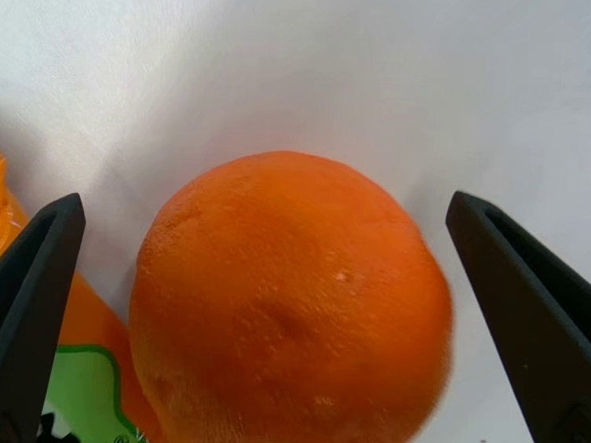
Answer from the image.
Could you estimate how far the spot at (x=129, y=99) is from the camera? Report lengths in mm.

138

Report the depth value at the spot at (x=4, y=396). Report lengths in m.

0.071

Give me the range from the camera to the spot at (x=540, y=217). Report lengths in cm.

17.1

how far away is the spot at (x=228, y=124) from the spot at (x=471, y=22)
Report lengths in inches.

2.9

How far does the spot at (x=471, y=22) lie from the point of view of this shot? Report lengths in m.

0.147

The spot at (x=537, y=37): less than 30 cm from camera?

yes

